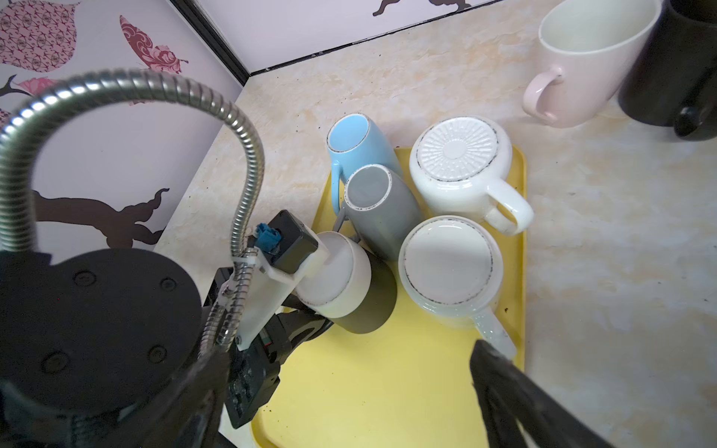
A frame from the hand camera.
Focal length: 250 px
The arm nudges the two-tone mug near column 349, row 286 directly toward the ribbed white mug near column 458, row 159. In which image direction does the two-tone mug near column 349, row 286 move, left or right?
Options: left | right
right

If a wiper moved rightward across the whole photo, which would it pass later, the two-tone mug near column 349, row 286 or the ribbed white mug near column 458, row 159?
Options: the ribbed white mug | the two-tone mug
the ribbed white mug

